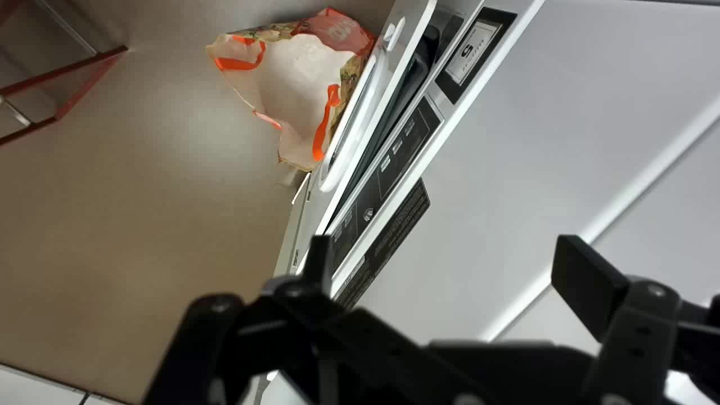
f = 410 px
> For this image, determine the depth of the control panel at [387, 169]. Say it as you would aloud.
sixty-two centimetres
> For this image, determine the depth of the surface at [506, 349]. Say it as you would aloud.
ten centimetres
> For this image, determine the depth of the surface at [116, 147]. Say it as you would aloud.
one hundred sixty-four centimetres
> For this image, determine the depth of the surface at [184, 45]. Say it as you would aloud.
one hundred forty-six centimetres
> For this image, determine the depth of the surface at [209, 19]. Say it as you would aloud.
one hundred forty-three centimetres
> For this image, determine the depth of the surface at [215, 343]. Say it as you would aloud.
nine centimetres
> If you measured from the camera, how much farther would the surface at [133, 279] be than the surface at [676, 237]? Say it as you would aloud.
one hundred seventy-seven centimetres
